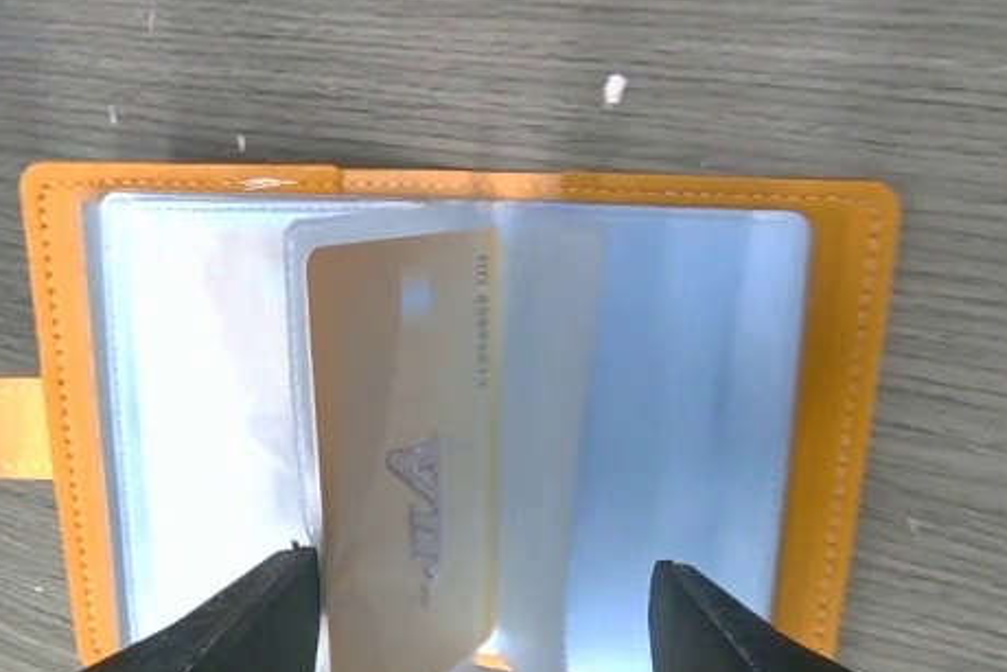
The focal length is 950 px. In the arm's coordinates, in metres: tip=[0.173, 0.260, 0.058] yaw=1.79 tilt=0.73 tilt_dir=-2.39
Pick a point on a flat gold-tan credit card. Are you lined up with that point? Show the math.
Flat gold-tan credit card: at (403, 441)
Spot straight below the gripper: (558, 518)
Gap right in the picture ≈ -0.017 m
Gap up in the picture ≈ 0.020 m
Picture right, in the arm's axes = (cos(yaw), sin(yaw)) = (cos(1.79), sin(1.79)) = (-0.217, 0.976)
Picture up, in the arm's axes = (-sin(yaw), cos(yaw)) = (-0.976, -0.217)
Move = gap right · picture right + gap up · picture up = -0.017 · (-0.217, 0.976) + 0.020 · (-0.976, -0.217) = (-0.016, -0.021) m
Target = tip + move = (0.173, 0.260) + (-0.016, -0.021) = (0.157, 0.239) m
Distance to move = √((-0.016)² + (-0.021)²) = 0.026 m
Lined up (within 0.02 m)? 0.026 ≥ 0.02, so no
